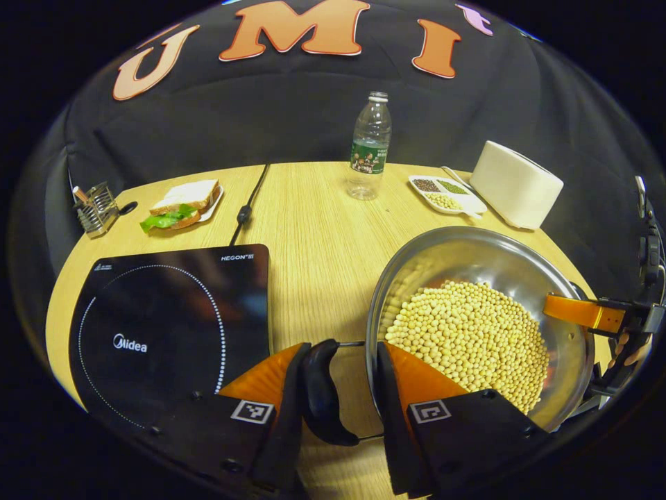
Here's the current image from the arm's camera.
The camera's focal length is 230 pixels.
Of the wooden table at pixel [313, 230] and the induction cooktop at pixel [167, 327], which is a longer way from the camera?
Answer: The wooden table
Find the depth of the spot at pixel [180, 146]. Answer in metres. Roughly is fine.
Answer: 0.40 m
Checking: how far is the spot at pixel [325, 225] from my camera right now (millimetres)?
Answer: 294 mm
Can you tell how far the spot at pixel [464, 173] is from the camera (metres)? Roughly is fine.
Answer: 0.56 m
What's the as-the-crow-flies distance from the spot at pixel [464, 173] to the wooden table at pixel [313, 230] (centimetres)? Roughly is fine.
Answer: 56 cm
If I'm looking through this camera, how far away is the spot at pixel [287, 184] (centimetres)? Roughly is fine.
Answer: 38 cm
